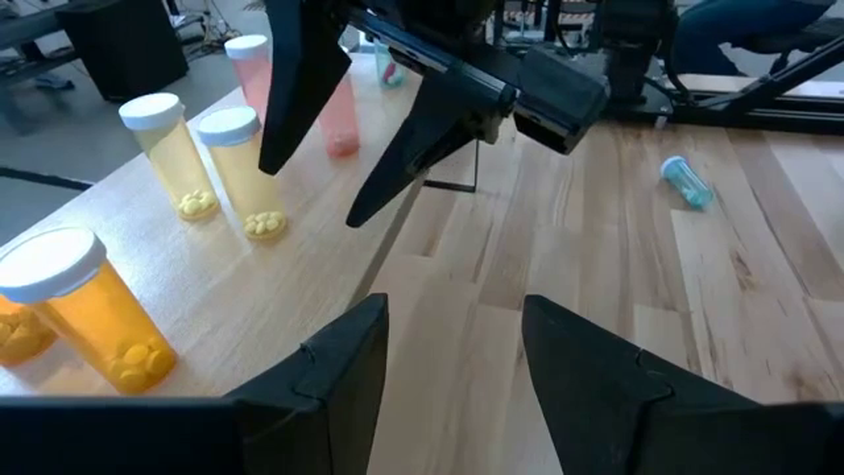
Please indicate whether the white cap near (48,265) is to the right or left of the gripper jaws in the image. -> Left
Can you tell me which way the gripper should slide sideways to line up with the pink bottle near (247,48)? -> Left
The yellow medicine bottle near (150,112) must be brought in line with the gripper. Does it move left or right in the image? -> Right
In camera depth, does carrying the white cap near (48,265) to the yellow medicine bottle near (150,112) take it farther from the lens or closer to the lens? -> Farther
Look at the pink bottle near (247,48). Is the white cap near (48,265) closer to the camera than that, or farther? -> Closer
